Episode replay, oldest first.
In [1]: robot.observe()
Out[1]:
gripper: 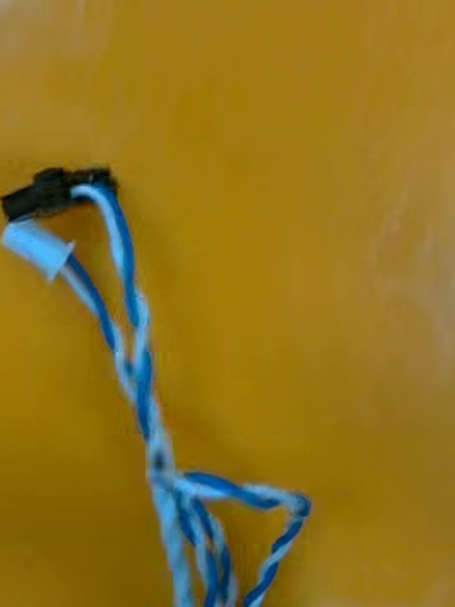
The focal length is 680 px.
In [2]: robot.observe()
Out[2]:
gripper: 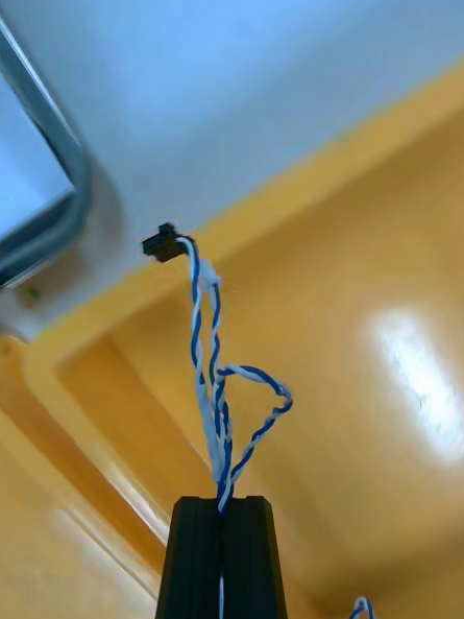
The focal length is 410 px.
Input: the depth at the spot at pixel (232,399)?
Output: around 10.8 in
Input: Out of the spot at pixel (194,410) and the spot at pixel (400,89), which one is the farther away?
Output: the spot at pixel (194,410)
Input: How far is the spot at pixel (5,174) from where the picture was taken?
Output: around 9.2 in
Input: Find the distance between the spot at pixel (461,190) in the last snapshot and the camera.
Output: around 9.3 in
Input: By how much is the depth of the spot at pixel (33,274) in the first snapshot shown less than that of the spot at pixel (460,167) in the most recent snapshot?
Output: 5.7 in
